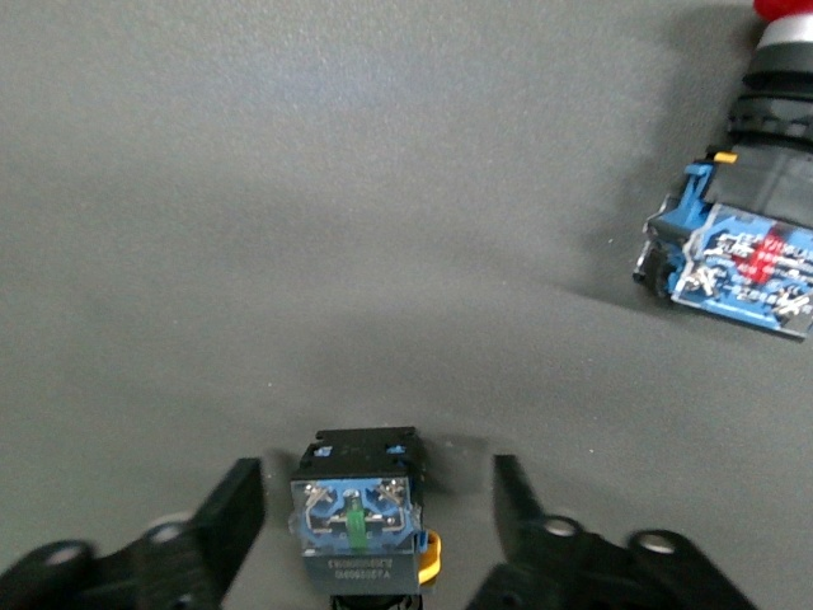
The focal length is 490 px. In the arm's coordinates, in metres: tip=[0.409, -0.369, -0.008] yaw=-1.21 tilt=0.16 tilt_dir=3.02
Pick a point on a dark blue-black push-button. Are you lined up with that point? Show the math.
Dark blue-black push-button: pixel (357, 515)
Spot straight below the gripper: (379, 496)
Offset right in the picture ≈ -0.002 m
Offset up in the picture ≈ 0.011 m, ignoring height (the point only appears below the landing spot because of the viewpoint)
Picture right, in the arm's axes = (cos(yaw), sin(yaw)) = (cos(-1.21), sin(-1.21)) = (0.353, -0.936)
Picture up, in the arm's axes = (-sin(yaw), cos(yaw)) = (0.936, 0.353)
Move = offset right * picture right + offset up * picture up = -0.002 * (0.353, -0.936) + 0.011 * (0.936, 0.353) = (0.010, 0.006) m
Goal = tip + move = (0.409, -0.369) + (0.010, 0.006) = (0.419, -0.363) m
Distance to move = sqrt(0.010^2 + 0.006^2) = 0.012 m
Lined up (within 0.02 m)? 0.012 < 0.02, so yes
